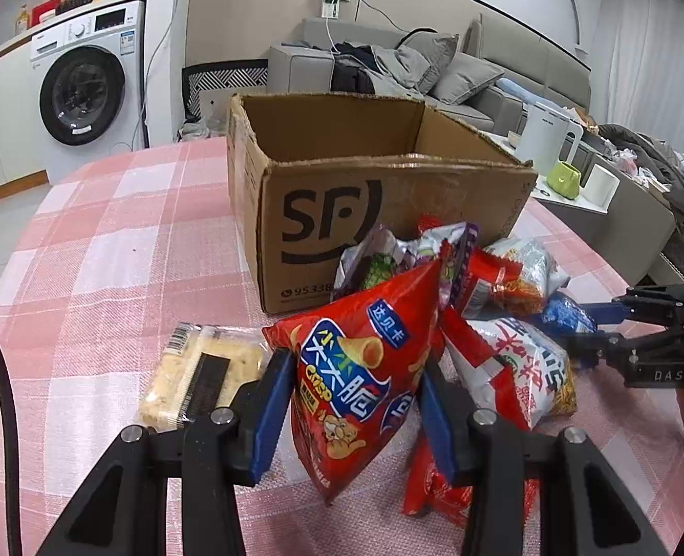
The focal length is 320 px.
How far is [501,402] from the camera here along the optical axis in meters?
0.163

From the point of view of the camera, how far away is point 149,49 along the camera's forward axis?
1227 mm

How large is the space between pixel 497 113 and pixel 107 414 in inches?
102.79

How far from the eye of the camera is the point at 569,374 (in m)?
0.173

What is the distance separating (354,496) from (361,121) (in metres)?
0.398

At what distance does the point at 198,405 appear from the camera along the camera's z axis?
0.178 meters

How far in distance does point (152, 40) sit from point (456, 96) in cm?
214.6

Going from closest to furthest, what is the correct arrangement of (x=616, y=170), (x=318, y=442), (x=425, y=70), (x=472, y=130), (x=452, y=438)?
(x=452, y=438) → (x=318, y=442) → (x=472, y=130) → (x=616, y=170) → (x=425, y=70)

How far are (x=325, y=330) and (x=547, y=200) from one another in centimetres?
110.9

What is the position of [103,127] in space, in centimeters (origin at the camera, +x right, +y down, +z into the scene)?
(-151.0, -92.9, 137.1)

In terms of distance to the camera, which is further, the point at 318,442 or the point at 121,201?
the point at 121,201

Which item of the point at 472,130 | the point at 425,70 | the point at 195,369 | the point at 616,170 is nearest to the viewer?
the point at 195,369

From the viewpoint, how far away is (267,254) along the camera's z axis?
217 millimetres

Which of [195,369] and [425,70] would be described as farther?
[425,70]

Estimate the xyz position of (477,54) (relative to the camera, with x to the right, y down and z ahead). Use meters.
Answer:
(1.211, -2.046, 2.135)

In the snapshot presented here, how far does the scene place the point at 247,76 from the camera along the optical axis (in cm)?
201.3

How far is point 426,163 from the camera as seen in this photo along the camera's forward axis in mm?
209

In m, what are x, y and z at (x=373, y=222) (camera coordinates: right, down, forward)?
(0.023, -0.041, 0.229)

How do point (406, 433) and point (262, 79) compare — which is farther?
point (262, 79)

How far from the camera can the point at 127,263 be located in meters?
0.285

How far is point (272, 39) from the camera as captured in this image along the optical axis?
185.6cm

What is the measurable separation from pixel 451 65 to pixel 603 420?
2.524 metres
